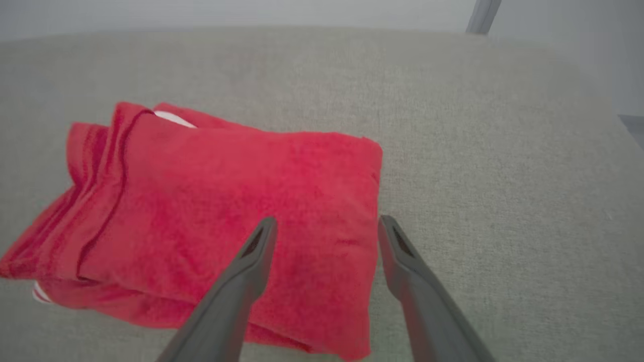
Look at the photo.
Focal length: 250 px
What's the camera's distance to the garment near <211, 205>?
about 5.7 in
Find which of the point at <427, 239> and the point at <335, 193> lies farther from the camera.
the point at <427, 239>
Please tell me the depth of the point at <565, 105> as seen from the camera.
about 9.8 in
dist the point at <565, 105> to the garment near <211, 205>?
about 13.6 in
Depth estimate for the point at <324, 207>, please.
about 5.7 in
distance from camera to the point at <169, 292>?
about 5.3 in
